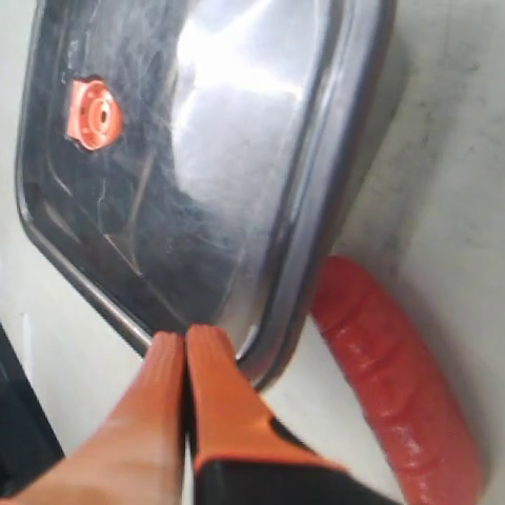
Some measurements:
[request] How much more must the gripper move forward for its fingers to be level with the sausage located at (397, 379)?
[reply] 3.7 cm.
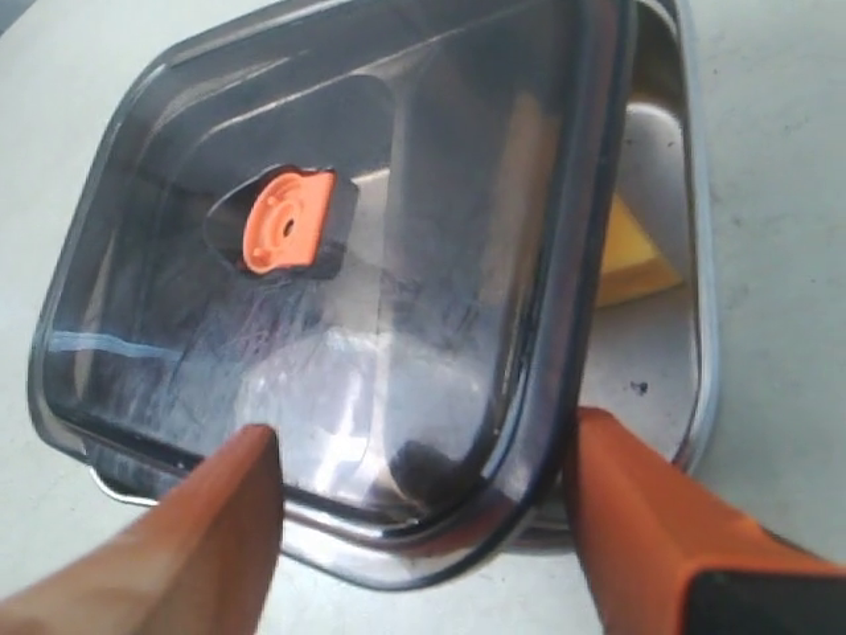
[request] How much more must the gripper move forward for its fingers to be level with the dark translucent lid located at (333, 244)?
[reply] 5.8 cm.
